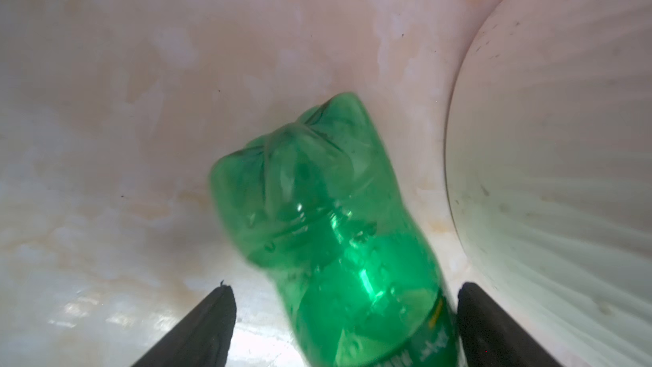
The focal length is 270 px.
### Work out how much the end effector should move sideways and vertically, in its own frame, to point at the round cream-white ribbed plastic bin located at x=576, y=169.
7.8 centimetres to the right; 4.2 centimetres up

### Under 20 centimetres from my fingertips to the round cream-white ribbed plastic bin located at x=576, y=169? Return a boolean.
true

